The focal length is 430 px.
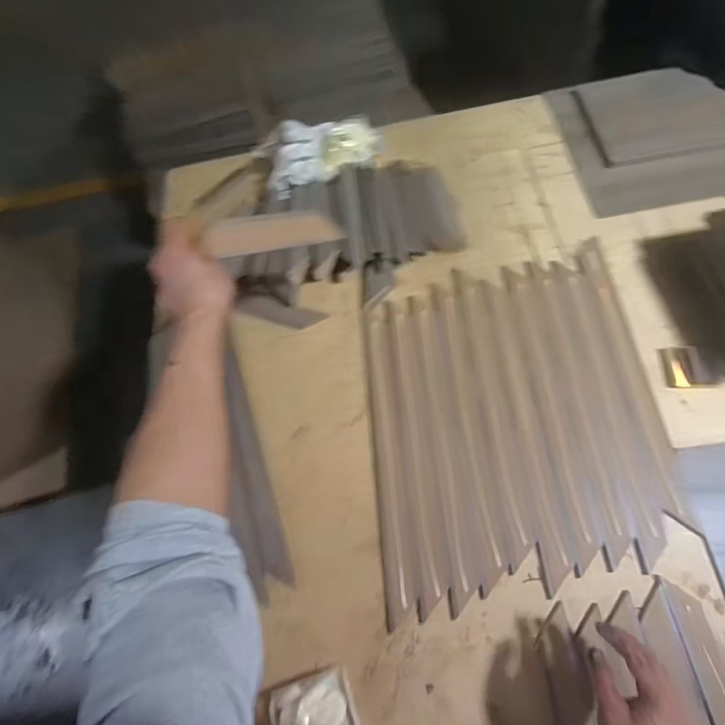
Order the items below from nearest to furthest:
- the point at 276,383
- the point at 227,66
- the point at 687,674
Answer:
the point at 687,674 → the point at 276,383 → the point at 227,66

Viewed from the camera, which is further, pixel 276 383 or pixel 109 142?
pixel 109 142

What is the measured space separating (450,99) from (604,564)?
6.467ft

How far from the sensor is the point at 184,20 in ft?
6.093

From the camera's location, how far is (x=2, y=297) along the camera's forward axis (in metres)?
1.552

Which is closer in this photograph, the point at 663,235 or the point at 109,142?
the point at 663,235

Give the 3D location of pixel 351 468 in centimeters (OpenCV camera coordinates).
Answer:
(-1.7, 17.4, 70.3)

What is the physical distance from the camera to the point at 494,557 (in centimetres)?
61.4

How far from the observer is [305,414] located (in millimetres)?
745

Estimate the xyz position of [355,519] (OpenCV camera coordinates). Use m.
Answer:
(-0.010, 0.247, 0.673)

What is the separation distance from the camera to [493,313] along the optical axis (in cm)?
77.4

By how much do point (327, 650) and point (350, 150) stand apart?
901mm

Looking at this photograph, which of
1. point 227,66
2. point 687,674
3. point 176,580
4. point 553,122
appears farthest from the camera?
point 227,66

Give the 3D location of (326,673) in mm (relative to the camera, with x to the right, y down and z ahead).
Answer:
(-47, 424, 582)

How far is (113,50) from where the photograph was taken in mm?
1735

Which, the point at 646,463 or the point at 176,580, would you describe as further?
the point at 646,463

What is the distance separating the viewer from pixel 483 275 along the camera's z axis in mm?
806

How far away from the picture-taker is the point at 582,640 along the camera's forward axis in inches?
21.56

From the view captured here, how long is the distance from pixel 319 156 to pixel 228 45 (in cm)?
146.4

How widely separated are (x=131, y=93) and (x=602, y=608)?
2.248m

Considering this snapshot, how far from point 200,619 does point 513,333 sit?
646 millimetres

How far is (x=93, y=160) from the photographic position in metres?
1.770

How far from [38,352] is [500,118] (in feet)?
5.414
